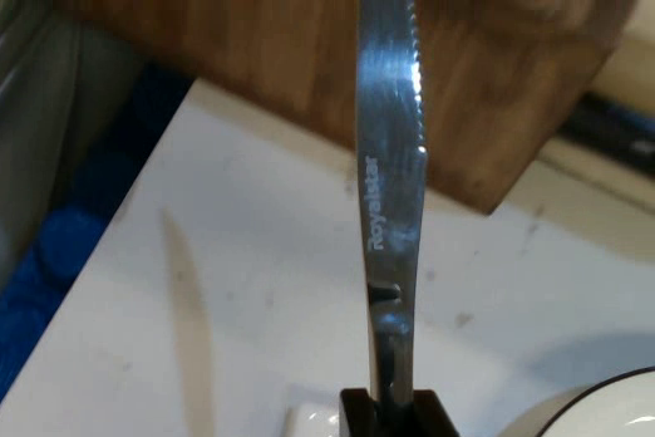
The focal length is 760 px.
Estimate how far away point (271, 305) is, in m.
0.38
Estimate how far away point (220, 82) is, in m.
0.41
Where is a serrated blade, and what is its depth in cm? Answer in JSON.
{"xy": [392, 147], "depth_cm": 16.3}
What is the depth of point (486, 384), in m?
0.37
